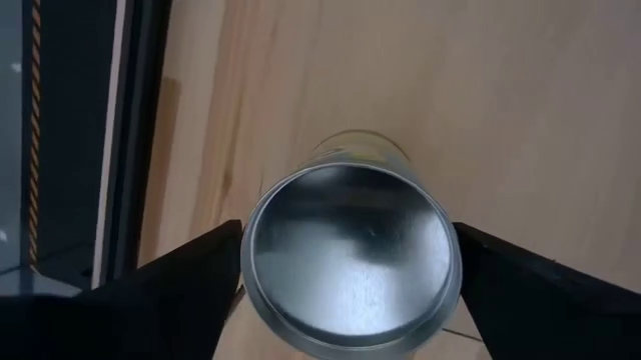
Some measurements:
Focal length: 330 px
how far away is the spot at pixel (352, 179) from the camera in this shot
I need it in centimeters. 10 cm.
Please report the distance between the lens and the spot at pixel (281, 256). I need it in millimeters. 101 mm.
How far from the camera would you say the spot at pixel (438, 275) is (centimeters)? 10 cm.
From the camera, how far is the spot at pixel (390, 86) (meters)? 0.18 m.
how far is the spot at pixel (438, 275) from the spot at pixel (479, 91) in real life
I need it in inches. 5 in.
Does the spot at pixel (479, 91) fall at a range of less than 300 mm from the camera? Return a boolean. True
